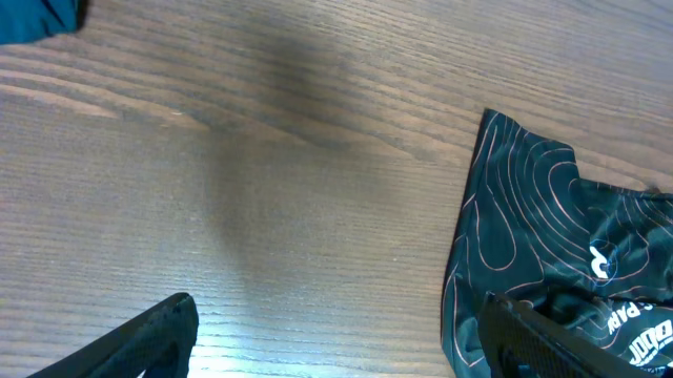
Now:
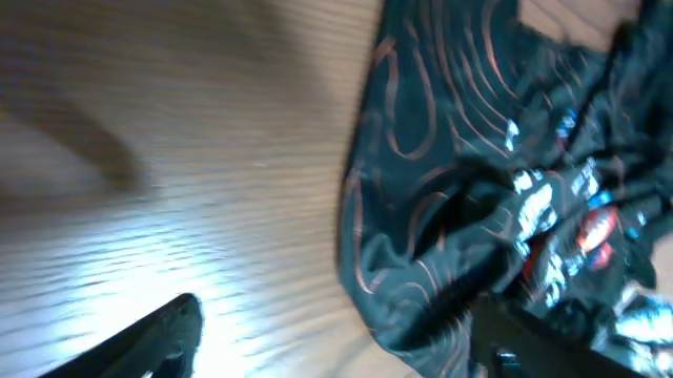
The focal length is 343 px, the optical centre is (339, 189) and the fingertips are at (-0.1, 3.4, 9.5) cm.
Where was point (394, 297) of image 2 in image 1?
out of view
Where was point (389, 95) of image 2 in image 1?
[476, 227]
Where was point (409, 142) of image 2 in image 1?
[495, 259]
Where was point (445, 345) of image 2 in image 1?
out of view
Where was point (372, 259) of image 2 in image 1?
[468, 339]
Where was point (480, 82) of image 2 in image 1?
[553, 222]
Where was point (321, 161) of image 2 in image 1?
[431, 263]
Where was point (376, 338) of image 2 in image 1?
out of view
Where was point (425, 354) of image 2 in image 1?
out of view
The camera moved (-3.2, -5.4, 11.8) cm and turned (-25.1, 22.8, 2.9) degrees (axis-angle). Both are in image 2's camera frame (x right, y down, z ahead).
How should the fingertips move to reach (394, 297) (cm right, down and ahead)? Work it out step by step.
In image 1: out of view, so can't triangulate
Depth ≈ 21.4 cm
Right of the camera = (x - centre x) · depth / focal length = (394 - 339) · 21.4 / 343 = 3.4 cm
Down from the camera = (y - centre y) · depth / focal length = (297 - 189) · 21.4 / 343 = 6.7 cm
Offset = (right, down, depth) - fingertips = (3.4, 6.7, 21.4) - (-0.1, 3.4, 9.5) = (3.5, 3.3, 11.9) cm
Would closing now pinch that exact spot? no
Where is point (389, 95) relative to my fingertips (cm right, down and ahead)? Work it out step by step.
In image 1: (476, 227)
Lens distortion: small
Without the rotation = (476, 227) rotated by (25.1, -22.8, -2.9) degrees = (332, 70)
Shift in x = 332 - 389 = -57 px
Pixels from centre = 332 - 339 = -7 px
Depth = (focal length · move right - pixels from centre · move ahead) / shift = (343 · (-3.2) - (-7) · 11.8) / (-57) = (-1097.6 - (-82.6)) / (-57) = -1015 / (-57) = 17.8 cm
Right of the camera = (x - centre x) · depth / focal length = (389 - 339) · 17.8 / 343 = 2.6 cm
Down from the camera = (y - centre y) · depth / focal length = (95 - 189) · 17.8 / 343 = -4.9 cm
Offset = (right, down, depth) - fingertips = (2.6, -4.9, 17.8) - (-0.1, 3.4, 9.5) = (2.7, -8.3, 8.3) cm
Would closing now pinch that exact spot? no
